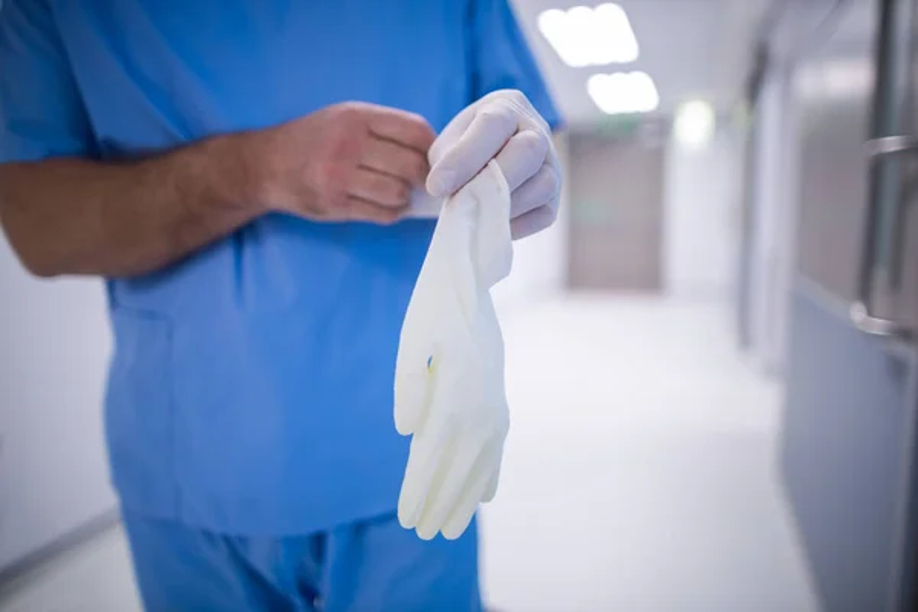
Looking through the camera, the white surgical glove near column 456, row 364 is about 18.6 inches away.
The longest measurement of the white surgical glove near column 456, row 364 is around 9.3 inches.
